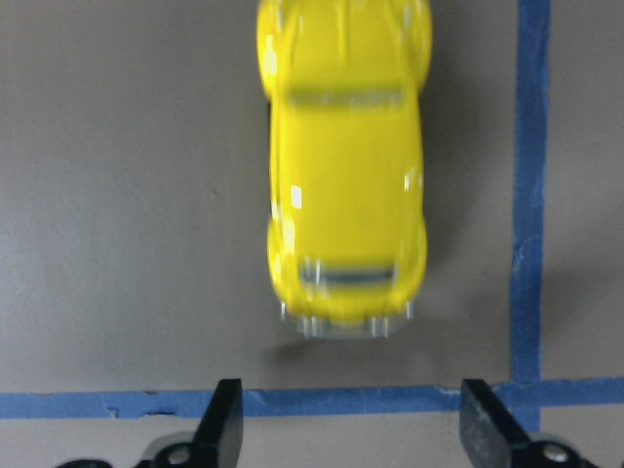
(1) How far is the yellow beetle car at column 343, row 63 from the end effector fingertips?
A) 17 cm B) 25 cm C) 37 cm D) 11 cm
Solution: D
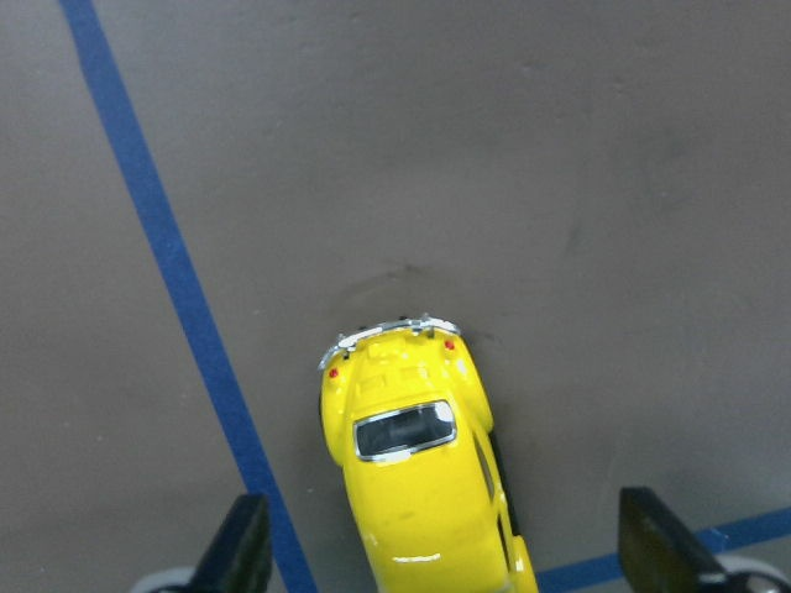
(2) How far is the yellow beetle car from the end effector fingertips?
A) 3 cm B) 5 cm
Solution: A
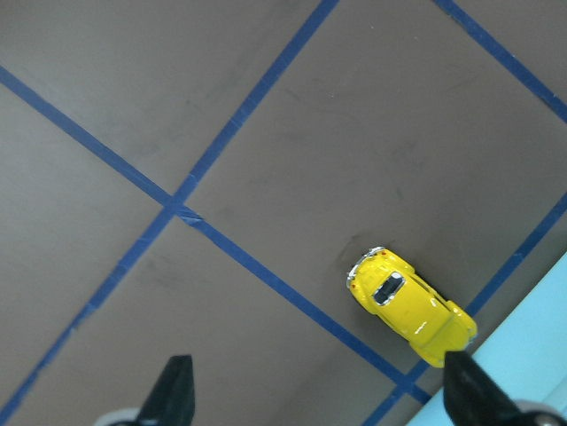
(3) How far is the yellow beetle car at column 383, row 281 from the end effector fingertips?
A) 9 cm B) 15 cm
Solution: B
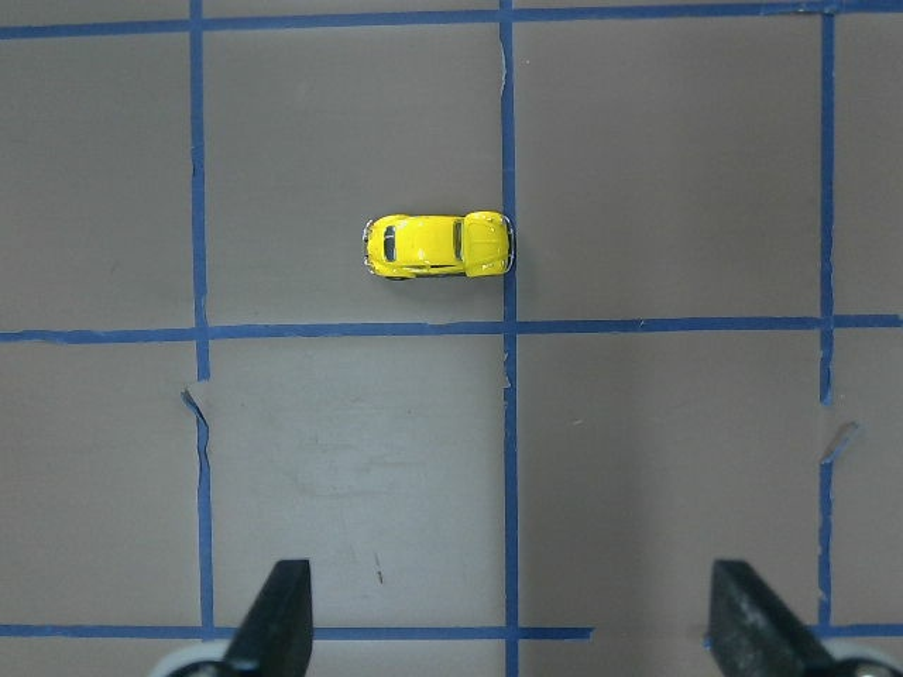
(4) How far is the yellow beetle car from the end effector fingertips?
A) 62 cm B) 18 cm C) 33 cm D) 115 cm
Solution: C
